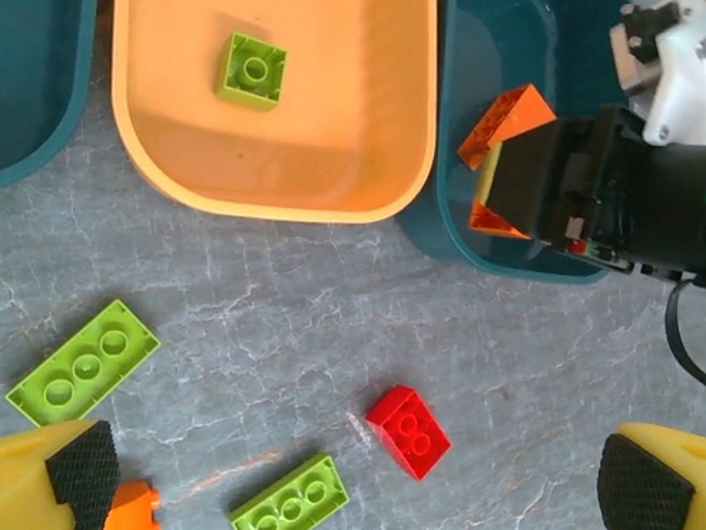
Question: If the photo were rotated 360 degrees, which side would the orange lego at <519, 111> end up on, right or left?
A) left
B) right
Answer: B) right

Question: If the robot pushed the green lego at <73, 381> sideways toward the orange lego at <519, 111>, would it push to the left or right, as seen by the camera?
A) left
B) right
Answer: B) right

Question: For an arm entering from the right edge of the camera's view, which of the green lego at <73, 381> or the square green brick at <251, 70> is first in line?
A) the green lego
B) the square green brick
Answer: B) the square green brick

